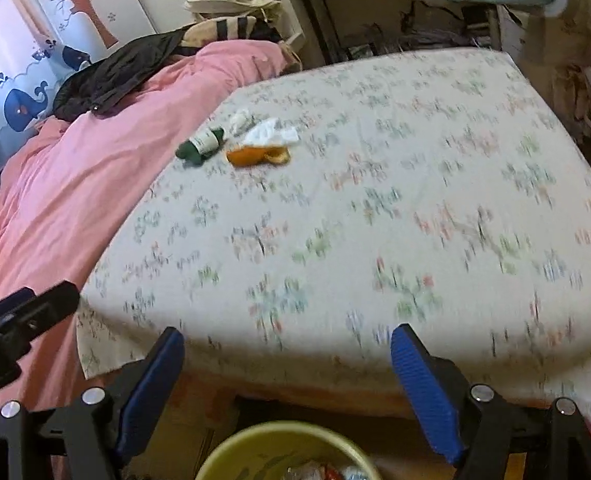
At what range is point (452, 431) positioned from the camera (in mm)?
61

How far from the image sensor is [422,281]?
0.565 feet

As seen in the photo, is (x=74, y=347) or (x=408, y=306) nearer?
(x=408, y=306)

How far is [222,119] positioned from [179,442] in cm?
51.7

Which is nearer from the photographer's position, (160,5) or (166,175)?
(166,175)

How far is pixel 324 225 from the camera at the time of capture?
236mm

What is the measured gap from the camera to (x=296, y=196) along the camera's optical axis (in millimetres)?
273

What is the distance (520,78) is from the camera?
0.975ft

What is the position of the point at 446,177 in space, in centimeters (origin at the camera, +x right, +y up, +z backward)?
(11.8, 4.9, -22.6)

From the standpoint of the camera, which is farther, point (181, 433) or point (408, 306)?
point (181, 433)

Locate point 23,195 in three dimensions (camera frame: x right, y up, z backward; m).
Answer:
(-0.808, 0.140, -0.682)

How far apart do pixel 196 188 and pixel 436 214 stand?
25.7cm

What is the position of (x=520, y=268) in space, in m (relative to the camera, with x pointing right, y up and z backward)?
(0.130, -0.015, -0.150)

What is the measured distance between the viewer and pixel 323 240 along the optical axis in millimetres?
224

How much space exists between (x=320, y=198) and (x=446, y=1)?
26.31 inches

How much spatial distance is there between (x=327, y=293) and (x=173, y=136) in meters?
0.42

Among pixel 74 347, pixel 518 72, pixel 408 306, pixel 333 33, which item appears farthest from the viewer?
pixel 333 33

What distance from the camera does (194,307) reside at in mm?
218

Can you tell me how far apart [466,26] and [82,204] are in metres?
1.74

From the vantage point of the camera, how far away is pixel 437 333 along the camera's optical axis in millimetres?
149

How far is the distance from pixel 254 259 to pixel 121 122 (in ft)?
1.69

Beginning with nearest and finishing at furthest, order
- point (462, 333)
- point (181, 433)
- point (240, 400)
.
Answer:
point (462, 333)
point (181, 433)
point (240, 400)

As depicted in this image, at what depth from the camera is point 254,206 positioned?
0.28 meters
